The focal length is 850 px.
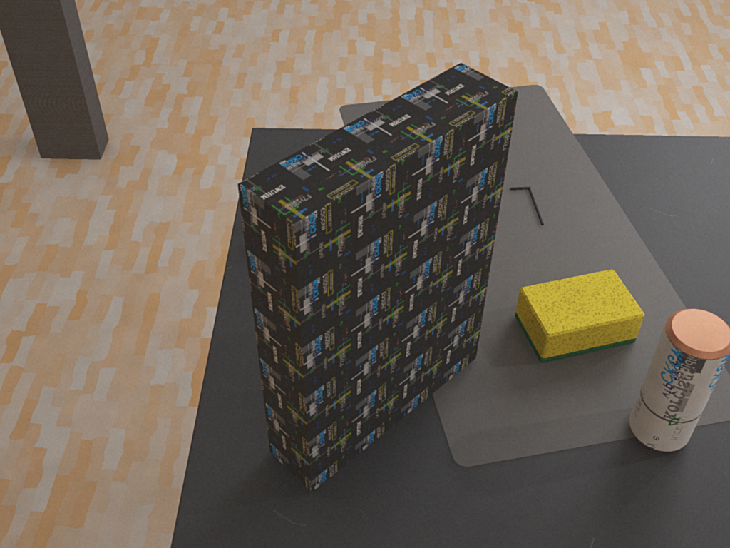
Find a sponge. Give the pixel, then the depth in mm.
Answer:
(578, 315), 806 mm

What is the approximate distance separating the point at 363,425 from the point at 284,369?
0.123 meters

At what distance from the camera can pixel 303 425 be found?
25.73 inches

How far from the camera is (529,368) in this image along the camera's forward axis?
2.665 feet

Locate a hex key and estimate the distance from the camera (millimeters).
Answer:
(532, 198), 989 millimeters

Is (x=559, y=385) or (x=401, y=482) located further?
(x=559, y=385)

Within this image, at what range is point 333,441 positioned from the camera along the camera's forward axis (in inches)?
27.28

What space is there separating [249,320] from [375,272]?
0.285m

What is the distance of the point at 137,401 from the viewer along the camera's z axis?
1653 mm

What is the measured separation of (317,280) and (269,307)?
5.5cm

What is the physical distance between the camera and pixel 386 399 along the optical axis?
2.378ft

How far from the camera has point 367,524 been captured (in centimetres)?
69.5

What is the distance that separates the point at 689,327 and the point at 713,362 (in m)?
0.033

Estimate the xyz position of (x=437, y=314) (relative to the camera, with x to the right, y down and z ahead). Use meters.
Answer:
(0.060, 0.034, 0.708)

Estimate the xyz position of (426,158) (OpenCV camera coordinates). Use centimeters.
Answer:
(4.1, -7.7, 57.1)

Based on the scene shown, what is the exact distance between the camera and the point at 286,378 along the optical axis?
2.074 feet

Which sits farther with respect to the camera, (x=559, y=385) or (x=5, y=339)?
(x=5, y=339)

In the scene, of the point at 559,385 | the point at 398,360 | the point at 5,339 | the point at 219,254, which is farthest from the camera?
the point at 219,254

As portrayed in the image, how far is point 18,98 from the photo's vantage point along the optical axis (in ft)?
7.865
